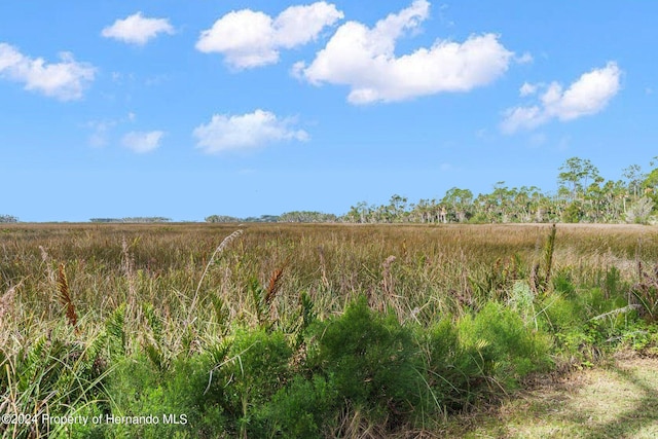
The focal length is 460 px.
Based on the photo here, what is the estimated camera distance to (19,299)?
418 cm

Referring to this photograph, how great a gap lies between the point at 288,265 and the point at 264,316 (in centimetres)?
289

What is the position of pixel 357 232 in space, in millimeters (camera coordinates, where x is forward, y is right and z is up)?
(15812, 980, -463)

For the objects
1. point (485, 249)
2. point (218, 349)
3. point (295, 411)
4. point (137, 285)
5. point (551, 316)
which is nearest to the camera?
point (295, 411)

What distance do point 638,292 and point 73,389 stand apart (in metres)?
4.62

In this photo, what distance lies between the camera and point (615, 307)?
3975 mm

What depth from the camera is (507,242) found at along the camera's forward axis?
11.5m

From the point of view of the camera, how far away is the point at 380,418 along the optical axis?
221cm

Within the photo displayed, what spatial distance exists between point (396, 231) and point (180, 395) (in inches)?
629

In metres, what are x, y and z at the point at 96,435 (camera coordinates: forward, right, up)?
(1.73, -0.89, -0.82)

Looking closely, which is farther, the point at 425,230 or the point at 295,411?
the point at 425,230

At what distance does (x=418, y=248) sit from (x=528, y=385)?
5.48 m

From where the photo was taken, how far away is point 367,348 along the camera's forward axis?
2217mm

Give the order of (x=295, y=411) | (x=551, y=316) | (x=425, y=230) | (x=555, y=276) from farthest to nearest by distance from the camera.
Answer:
(x=425, y=230), (x=555, y=276), (x=551, y=316), (x=295, y=411)

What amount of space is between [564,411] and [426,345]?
2.58 feet

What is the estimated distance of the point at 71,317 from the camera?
8.56 ft

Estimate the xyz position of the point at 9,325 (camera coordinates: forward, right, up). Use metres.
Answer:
(2.74, -1.92, -0.64)

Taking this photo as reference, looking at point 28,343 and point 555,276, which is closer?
point 28,343

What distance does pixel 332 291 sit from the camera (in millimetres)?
5211

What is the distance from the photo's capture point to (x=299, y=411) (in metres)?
1.88

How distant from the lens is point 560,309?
144 inches

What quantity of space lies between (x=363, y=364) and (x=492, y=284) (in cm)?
323

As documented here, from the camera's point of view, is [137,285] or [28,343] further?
[137,285]
